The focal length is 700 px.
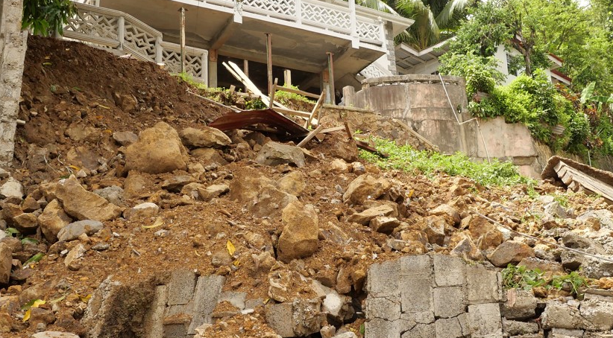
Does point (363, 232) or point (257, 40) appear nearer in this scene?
point (363, 232)

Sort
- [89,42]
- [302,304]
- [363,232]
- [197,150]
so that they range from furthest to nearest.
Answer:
1. [89,42]
2. [197,150]
3. [363,232]
4. [302,304]

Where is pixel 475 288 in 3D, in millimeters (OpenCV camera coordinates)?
(1391, 985, 5745)

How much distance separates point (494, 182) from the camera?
33.6 feet

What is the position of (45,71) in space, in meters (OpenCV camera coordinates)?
(-3.26, -1.23, 8.96)

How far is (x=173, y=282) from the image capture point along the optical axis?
18.8ft

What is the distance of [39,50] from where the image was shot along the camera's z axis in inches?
362

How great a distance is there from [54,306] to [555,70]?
69.3 ft

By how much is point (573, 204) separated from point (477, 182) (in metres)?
1.31

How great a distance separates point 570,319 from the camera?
5681mm

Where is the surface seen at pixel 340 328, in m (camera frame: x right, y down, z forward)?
(0.28, 1.29, 5.70)

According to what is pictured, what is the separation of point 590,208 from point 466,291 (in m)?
4.33

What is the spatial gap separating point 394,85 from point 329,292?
380 inches

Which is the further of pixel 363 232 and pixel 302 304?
pixel 363 232

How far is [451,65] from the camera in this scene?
60.4 feet

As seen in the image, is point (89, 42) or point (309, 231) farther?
point (89, 42)

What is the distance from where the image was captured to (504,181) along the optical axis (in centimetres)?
1036

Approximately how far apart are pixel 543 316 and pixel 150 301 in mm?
3200

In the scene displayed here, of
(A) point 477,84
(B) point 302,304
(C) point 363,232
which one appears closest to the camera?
(B) point 302,304

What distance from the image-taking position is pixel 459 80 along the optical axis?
15.5 m

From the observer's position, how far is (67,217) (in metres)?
6.63

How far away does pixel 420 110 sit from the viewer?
48.4 ft

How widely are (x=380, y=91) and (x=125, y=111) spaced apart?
711 centimetres
